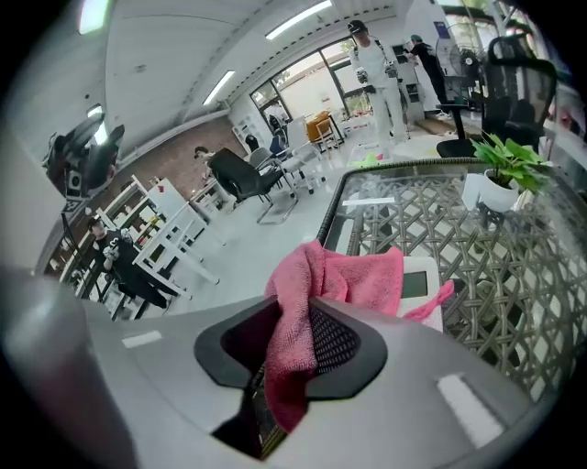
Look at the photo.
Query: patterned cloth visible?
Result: No.
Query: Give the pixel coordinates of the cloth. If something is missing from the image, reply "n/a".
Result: (345, 273)
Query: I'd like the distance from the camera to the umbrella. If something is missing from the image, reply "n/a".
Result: n/a
